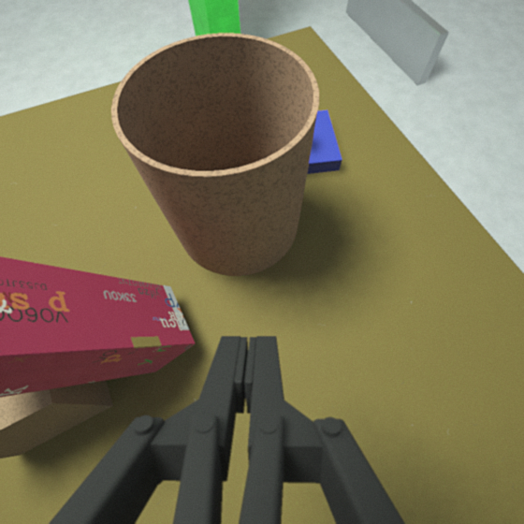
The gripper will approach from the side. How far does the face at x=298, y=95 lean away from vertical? Around 1 deg
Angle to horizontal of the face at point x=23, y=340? Around 64 deg
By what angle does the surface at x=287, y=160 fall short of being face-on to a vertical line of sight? Around 89 deg
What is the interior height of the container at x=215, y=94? Around 15 centimeters
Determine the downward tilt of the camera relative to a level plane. Around 65 deg
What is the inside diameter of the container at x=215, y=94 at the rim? Around 13 centimeters
